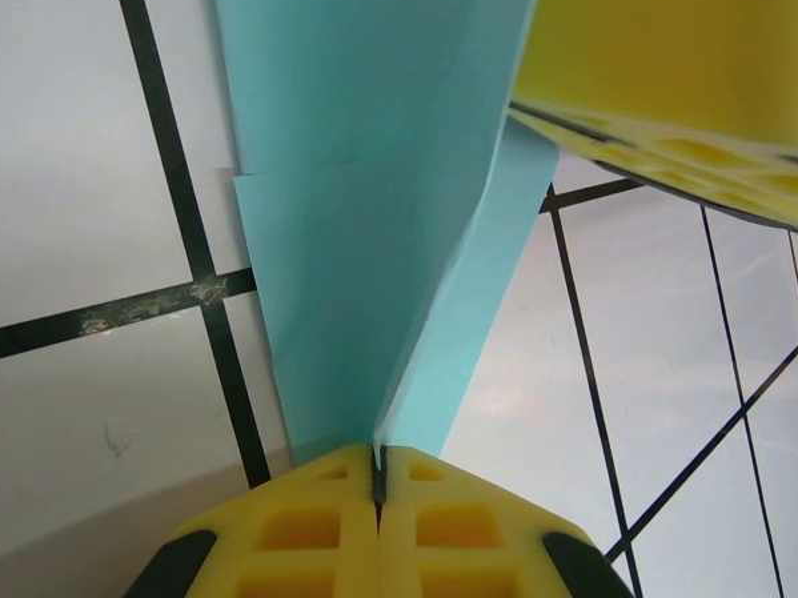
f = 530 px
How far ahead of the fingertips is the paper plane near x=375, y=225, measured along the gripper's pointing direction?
1.0 inches

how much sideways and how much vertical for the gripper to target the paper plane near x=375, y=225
0.0 inches to the left, 1.5 inches up

